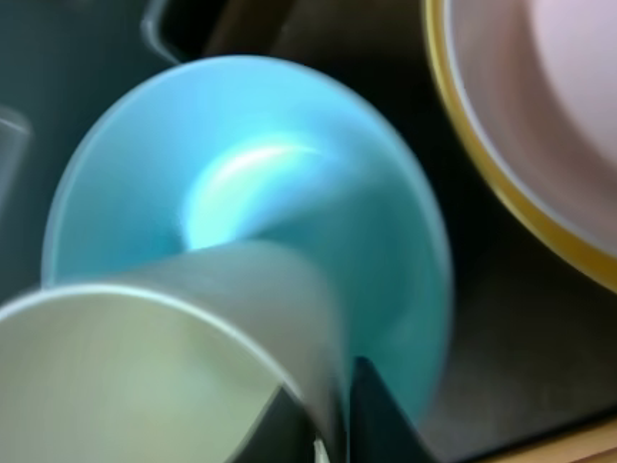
How far back from the lens is point (407, 257), in millimeters? Roughly is fine. Answer in JSON.
=> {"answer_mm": 136}
How far back from the lens is point (329, 126), in millimeters? Roughly is fine. Answer in JSON.
=> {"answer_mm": 135}
How far back from the lens is point (274, 39), in millimeters? Roughly is fine. Answer in JSON.
=> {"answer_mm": 167}
How far back from the lens is point (189, 167), in millimeters? Roughly is fine. Answer in JSON.
=> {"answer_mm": 158}
How far back from the lens is point (200, 143), in millimeters? Roughly is fine. Answer in JSON.
=> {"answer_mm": 153}
How far back from the lens is point (112, 210), in millimeters? Roughly is fine. Answer in JSON.
=> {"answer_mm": 151}
How far back from the lens is point (372, 325), in millimeters? Roughly is fine. Answer in JSON.
=> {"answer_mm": 141}
Between point (372, 325) and point (200, 143), what's the distance, in millimeters? Roughly is fine. Answer in JSON.
=> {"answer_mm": 80}
